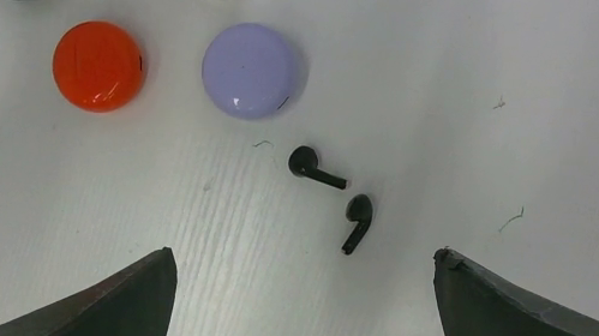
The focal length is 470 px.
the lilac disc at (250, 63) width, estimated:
4.9 cm
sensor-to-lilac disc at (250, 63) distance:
23.4 cm
